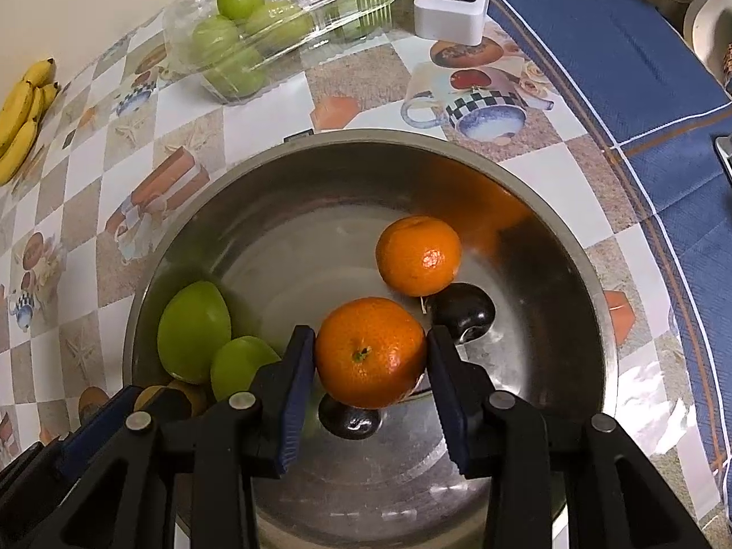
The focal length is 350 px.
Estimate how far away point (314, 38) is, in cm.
20.6
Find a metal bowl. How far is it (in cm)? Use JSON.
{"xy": [379, 513], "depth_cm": 13.5}
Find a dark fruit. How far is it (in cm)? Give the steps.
Location: (461, 308)
Endpoints: (446, 287), (478, 337)
Apparent size = √((478 - 446)² + (337 - 287)²) = 59 px
Real size ≈ 2.6 cm
Depth = focal length × real size / apparent size = 350 × 2.6 / 59 = 15.4 cm
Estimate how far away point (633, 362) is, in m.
0.133
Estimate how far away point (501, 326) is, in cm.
15.2
